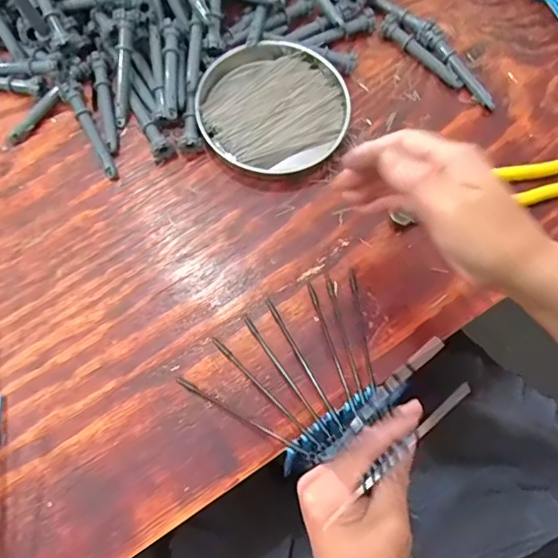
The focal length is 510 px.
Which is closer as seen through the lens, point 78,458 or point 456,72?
point 78,458

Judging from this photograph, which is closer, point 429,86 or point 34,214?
point 34,214

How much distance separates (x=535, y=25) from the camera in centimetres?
51.2

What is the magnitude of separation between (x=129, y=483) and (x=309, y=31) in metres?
0.428

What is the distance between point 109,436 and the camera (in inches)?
14.88

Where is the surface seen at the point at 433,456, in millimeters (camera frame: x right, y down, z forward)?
(152, 174, 502)

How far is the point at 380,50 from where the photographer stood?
50.1 cm

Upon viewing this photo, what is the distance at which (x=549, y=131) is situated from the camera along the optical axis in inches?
18.89

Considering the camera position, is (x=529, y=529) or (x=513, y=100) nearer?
(x=529, y=529)

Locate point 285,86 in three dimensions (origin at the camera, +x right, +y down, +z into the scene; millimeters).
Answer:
(6, -177, 471)

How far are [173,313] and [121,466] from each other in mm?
119

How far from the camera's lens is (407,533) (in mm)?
295

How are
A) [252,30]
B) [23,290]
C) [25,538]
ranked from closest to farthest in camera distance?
[25,538], [23,290], [252,30]

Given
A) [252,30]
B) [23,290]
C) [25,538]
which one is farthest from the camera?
[252,30]

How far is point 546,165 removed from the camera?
44.7 centimetres

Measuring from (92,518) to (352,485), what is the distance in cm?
19.7

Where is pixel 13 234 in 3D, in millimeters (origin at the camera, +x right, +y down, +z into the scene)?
(-221, -37, 426)

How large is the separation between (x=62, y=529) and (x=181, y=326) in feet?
0.539

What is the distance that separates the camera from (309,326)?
1.350 ft

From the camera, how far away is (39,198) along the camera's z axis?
1.440 ft

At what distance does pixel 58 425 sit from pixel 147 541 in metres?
0.106

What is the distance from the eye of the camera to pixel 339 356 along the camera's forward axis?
39.6 cm

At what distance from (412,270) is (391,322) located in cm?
4.7
